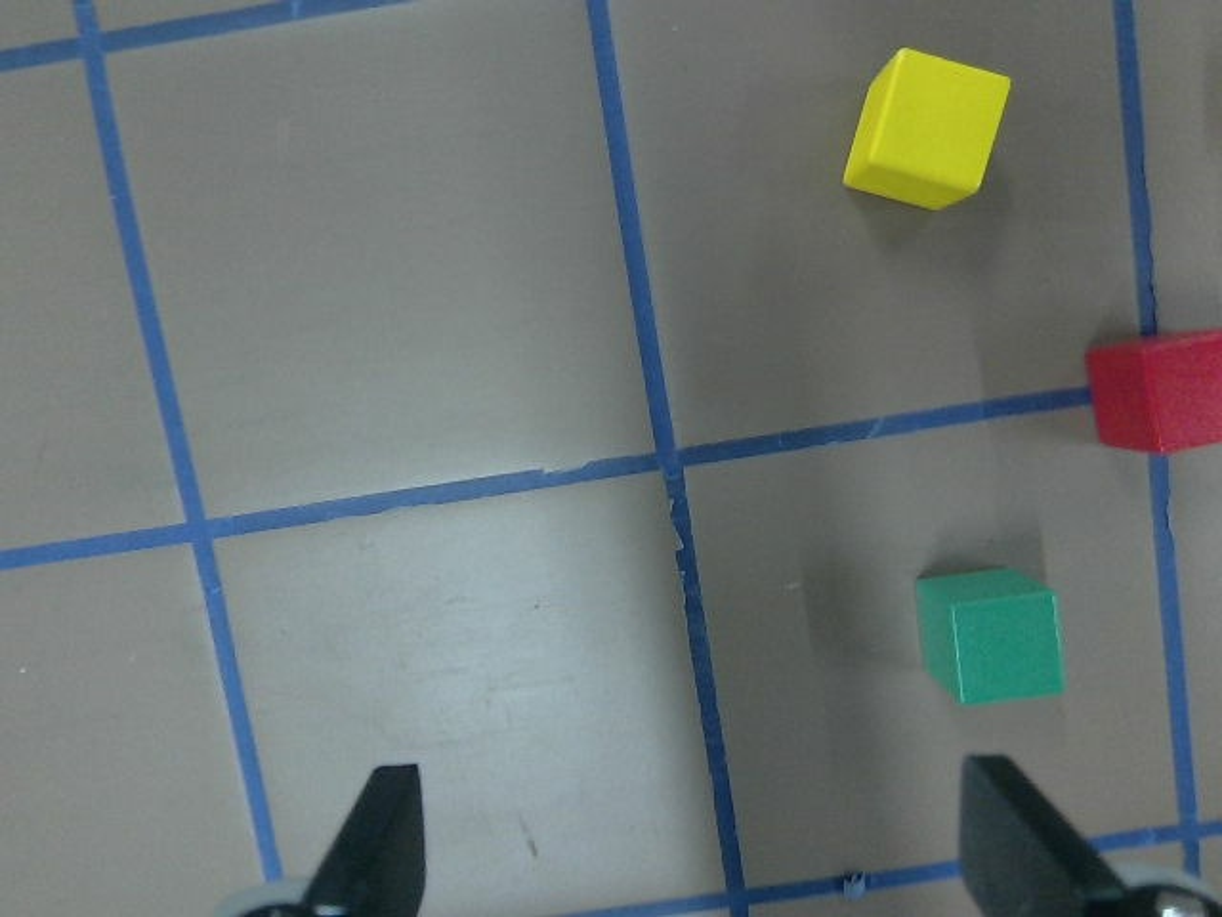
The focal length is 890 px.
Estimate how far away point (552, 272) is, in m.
0.430
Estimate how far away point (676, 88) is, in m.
0.420
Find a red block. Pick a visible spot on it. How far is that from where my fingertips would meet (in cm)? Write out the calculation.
Where the fingertips would meet: pixel (684, 779), depth ≈ 16.0 cm
Red block: pixel (1156, 386), depth ≈ 39.0 cm
Forward = object depth - fingertip depth = 39.0 - 16.0 = 23.0 cm
Right of the fingertips ≈ 22.6 cm
Down from the fingertips ≈ -9.1 cm
Straight-line distance = √(forward² + right² + down²) = √(23.0² + 22.6² + (-9.1)²) = 33.5 cm
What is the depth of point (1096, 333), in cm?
43.5
